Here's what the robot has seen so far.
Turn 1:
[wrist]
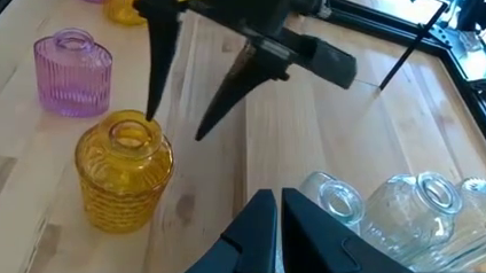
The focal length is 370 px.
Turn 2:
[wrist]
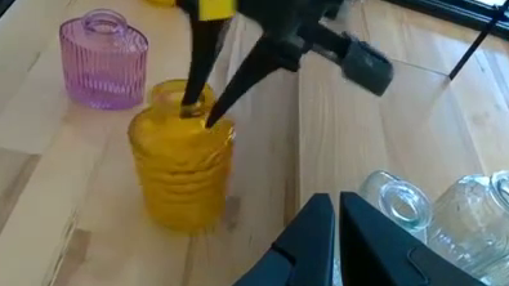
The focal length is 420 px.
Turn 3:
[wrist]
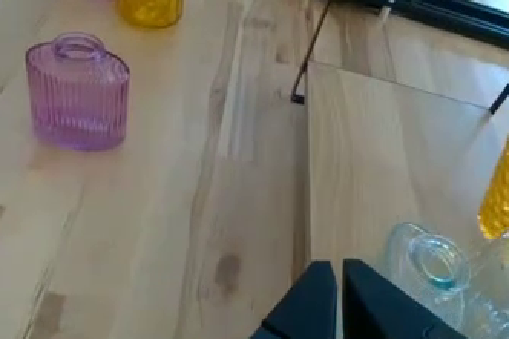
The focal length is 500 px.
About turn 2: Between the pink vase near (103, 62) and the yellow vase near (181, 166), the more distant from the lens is the pink vase.
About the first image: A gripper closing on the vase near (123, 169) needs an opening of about 2.7 in.
